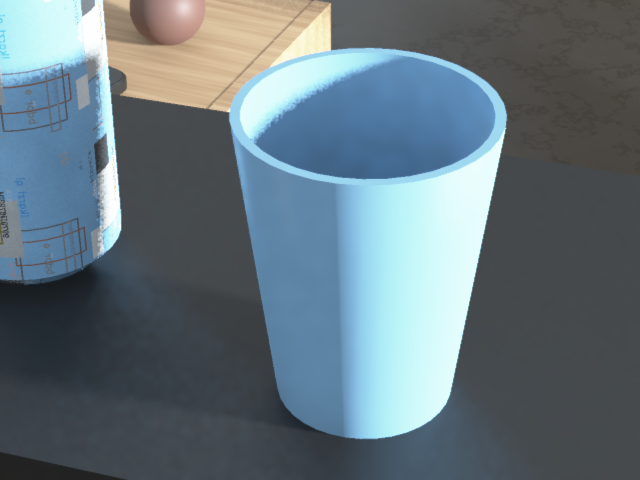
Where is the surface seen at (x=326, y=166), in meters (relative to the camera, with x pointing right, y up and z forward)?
(0.002, 0.022, 0.491)

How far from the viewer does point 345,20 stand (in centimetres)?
373.0

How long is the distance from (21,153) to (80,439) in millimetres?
93

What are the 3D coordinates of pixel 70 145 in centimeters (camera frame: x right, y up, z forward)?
(-7.8, 3.0, 51.6)

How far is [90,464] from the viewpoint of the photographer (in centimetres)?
47.0

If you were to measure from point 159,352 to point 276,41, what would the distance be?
38.6 cm

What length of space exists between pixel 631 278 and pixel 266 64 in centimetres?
34.8

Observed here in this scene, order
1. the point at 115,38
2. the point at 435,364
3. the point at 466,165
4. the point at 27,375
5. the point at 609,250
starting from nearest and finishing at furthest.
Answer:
1. the point at 466,165
2. the point at 435,364
3. the point at 27,375
4. the point at 609,250
5. the point at 115,38

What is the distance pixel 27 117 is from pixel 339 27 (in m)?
3.231

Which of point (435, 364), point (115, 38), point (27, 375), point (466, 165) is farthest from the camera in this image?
point (115, 38)

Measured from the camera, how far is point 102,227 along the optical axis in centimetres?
54.2

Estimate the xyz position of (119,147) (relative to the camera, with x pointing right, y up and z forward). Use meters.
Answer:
(-0.075, 0.035, 0.617)

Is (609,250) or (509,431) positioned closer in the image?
(509,431)

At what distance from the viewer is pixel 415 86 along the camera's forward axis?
478mm

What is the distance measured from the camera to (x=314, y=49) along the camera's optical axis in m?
0.902

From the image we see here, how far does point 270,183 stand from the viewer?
430 millimetres

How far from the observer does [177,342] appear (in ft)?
1.697

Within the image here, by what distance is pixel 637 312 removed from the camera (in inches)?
20.84

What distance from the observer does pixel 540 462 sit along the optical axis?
1.542 ft

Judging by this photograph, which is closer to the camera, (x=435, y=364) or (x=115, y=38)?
(x=435, y=364)

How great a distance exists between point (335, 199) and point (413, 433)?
0.093m

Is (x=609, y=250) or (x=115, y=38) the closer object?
(x=609, y=250)

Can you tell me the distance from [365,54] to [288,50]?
0.394 metres
